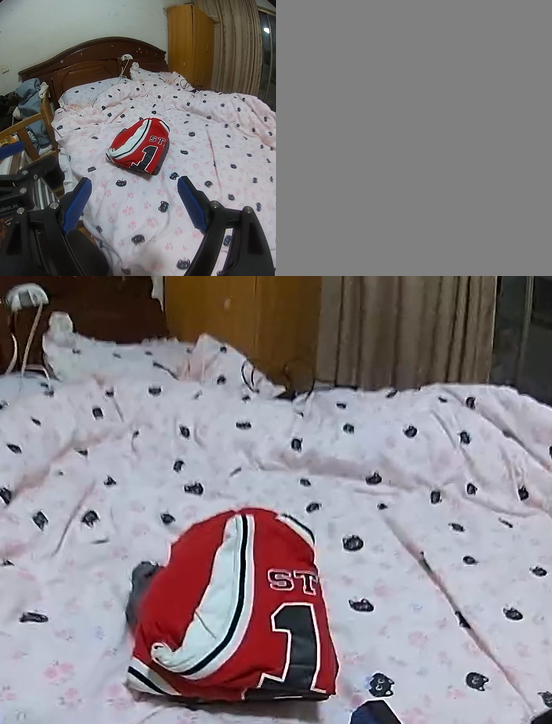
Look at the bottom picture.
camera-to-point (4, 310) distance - 108.4 cm
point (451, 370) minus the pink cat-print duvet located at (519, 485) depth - 111.9 cm
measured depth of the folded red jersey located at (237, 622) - 40.1 cm
